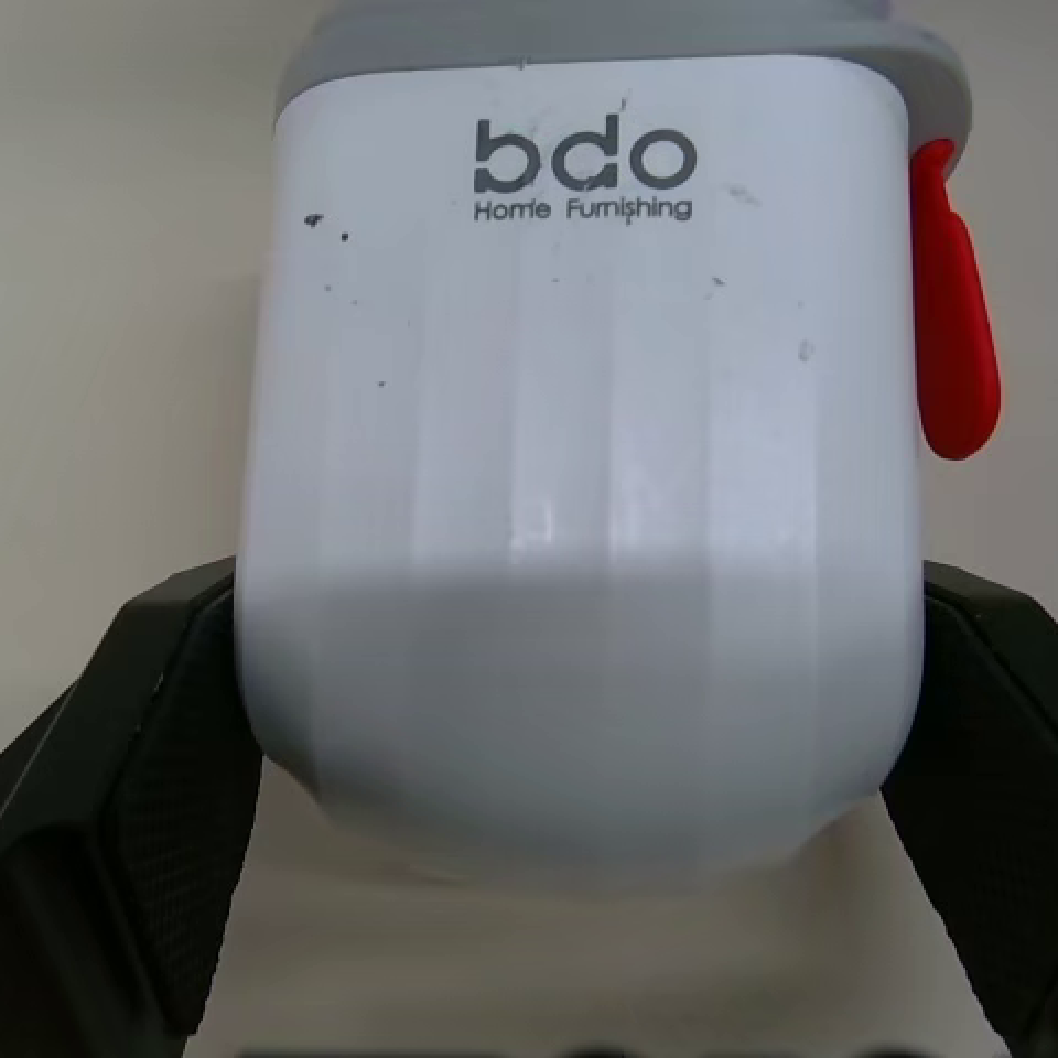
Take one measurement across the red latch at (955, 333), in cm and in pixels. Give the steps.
True size ≈ 3.2 cm
Edges: (942, 139), (964, 460)
Apparent size = sqrt((964 - 942)^2 + (460 - 139)^2) = 322 px
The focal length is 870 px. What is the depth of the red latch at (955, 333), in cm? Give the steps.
Distance from the camera = focal length * true size / apparent size = 870 * 3.2 / 322 = 8.6 cm
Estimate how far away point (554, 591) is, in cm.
6.8
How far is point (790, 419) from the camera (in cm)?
7.1
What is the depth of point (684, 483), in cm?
6.9
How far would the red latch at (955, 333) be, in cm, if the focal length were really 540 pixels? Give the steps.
Distance from the camera = focal length * true size / apparent size = 540 * 3.2 / 322 = 5.4 cm
